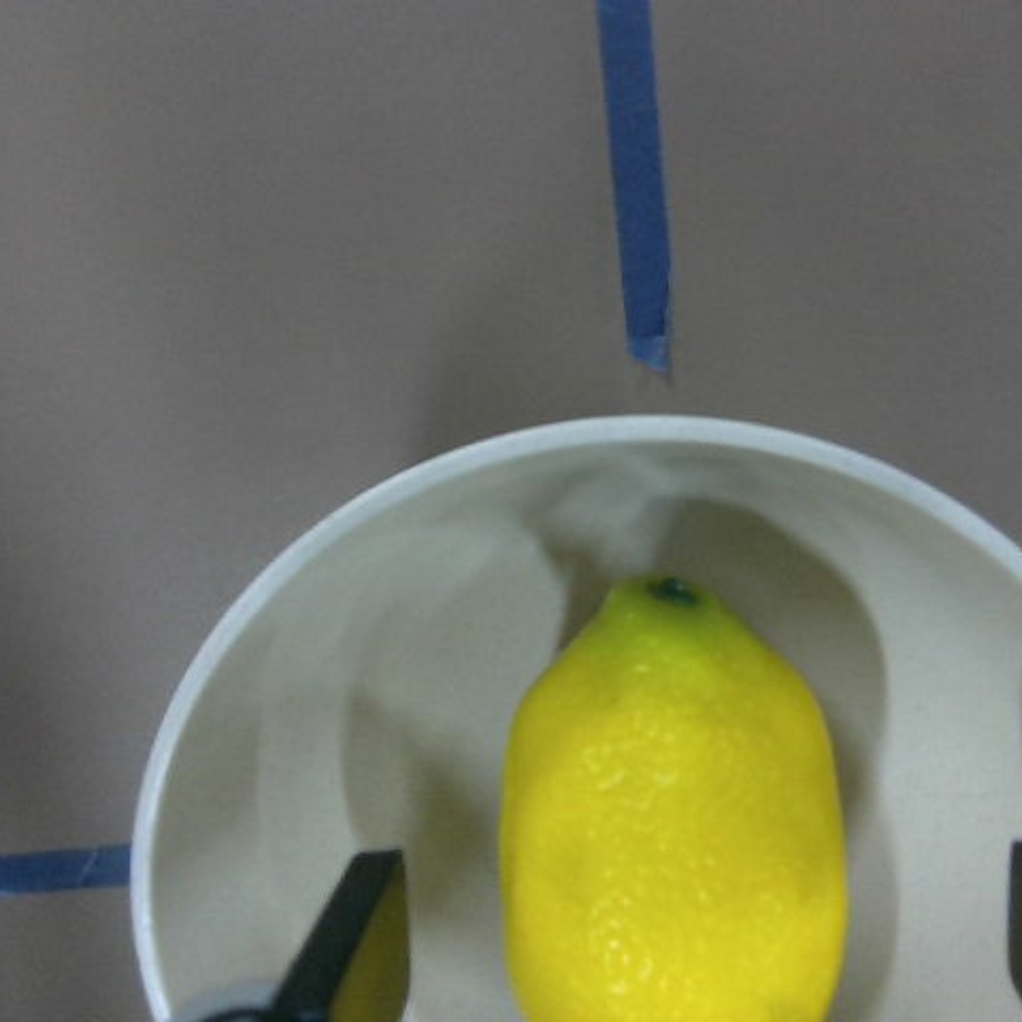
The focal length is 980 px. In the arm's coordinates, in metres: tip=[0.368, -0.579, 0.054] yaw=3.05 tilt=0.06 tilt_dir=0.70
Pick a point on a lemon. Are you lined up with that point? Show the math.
Lemon: pixel (673, 852)
Going straight down, the gripper lands at: (703, 874)
Gap right in the picture ~ -0.005 m
Gap up in the picture ~ 0.008 m
Picture right, in the arm's axes = (cos(yaw), sin(yaw)) = (cos(3.05), sin(3.05)) = (-0.996, 0.091)
Picture up, in the arm's axes = (-sin(yaw), cos(yaw)) = (-0.091, -0.996)
Move = gap right * picture right + gap up * picture up = -0.005 * (-0.996, 0.091) + 0.008 * (-0.091, -0.996) = (0.004, -0.008) m
Target = tip + move = (0.368, -0.579) + (0.004, -0.008) = (0.372, -0.587) m
Distance to move = sqrt(0.004**2 + (-0.008)**2) = 0.009 m
Lined up (within 0.02 m)? 0.009 < 0.02, so yes
